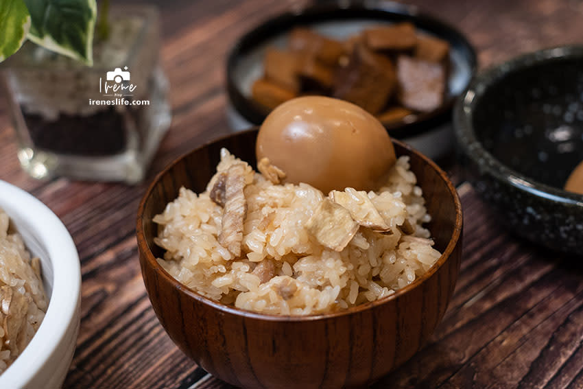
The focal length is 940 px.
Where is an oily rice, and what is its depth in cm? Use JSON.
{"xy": [295, 250], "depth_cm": 33.5}
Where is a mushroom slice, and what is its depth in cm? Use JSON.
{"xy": [234, 209], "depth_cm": 35.0}
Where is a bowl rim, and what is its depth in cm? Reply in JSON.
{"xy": [314, 317], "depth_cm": 30.7}
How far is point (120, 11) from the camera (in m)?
0.500
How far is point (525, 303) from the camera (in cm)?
39.8
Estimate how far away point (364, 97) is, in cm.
48.0
